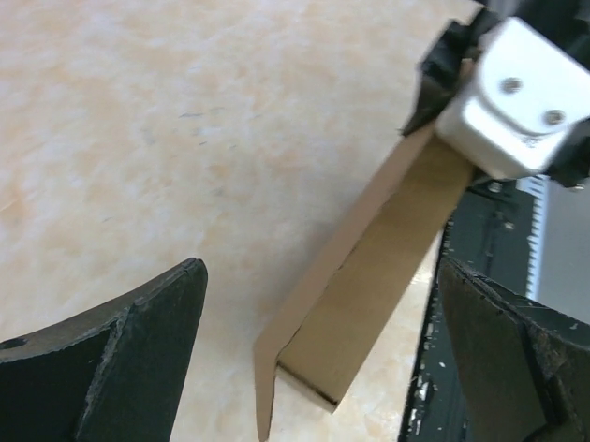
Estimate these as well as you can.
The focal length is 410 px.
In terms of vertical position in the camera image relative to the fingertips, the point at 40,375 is further down.
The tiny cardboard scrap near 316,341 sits 4 inches from the gripper's fingertips.
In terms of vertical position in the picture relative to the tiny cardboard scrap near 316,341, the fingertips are further up.
